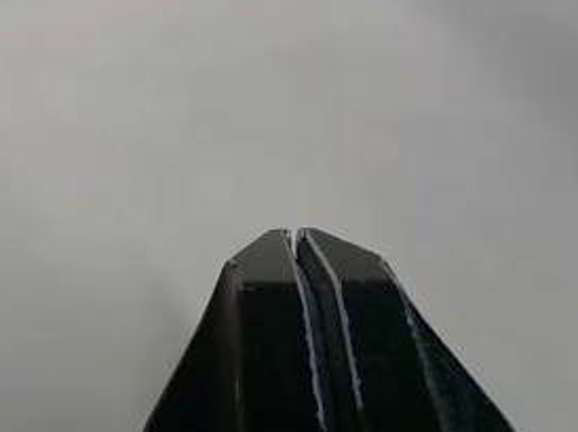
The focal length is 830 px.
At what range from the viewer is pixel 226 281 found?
0.257ft

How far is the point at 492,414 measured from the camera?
0.068 metres

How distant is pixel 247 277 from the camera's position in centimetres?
7.8

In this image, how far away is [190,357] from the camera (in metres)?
0.074

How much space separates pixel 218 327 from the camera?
0.074 m

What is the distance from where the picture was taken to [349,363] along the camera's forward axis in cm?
6.8
